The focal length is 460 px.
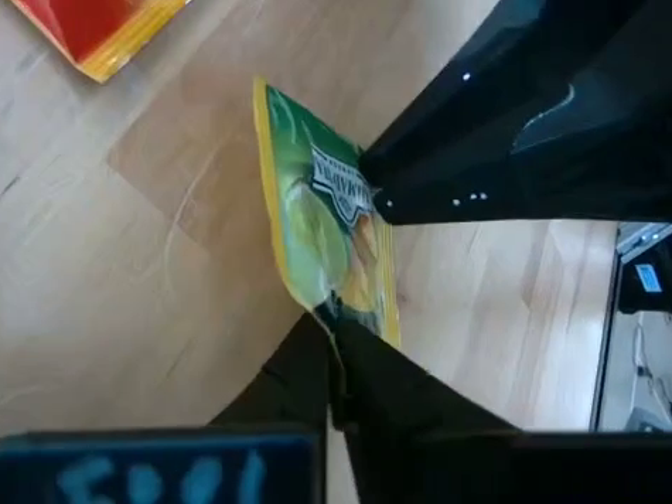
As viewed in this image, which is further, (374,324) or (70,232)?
(374,324)

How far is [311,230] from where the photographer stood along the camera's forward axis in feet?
0.33

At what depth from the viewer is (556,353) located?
236 mm

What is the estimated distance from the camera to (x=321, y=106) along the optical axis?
12.8cm

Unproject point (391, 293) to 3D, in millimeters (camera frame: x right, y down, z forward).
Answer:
(16, 12, 137)

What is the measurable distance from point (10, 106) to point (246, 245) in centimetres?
5.3

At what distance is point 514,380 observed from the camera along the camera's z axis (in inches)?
7.90

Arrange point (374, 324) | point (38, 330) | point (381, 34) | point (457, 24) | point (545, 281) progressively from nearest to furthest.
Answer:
point (38, 330) < point (374, 324) < point (381, 34) < point (457, 24) < point (545, 281)

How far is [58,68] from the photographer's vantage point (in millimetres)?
78

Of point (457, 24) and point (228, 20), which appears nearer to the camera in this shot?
point (228, 20)

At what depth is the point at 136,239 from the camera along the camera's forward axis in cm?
8.7

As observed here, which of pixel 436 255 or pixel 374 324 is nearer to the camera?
pixel 374 324

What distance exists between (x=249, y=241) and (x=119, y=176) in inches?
1.29

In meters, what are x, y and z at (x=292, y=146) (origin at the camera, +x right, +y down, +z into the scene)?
(-0.010, -0.023, 0.101)

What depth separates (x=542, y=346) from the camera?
22.5cm

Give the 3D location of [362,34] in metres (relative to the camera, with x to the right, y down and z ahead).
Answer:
(0.008, -0.068, 0.144)

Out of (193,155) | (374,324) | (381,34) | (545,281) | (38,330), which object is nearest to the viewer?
(38,330)

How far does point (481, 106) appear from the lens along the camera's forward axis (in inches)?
4.97

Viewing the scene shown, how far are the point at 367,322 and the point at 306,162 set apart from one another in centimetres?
4.2

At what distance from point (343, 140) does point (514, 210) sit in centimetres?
4.8

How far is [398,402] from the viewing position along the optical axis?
0.07 metres

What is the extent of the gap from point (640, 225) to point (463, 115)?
0.845 ft

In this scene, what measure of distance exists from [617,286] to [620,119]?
26.3cm
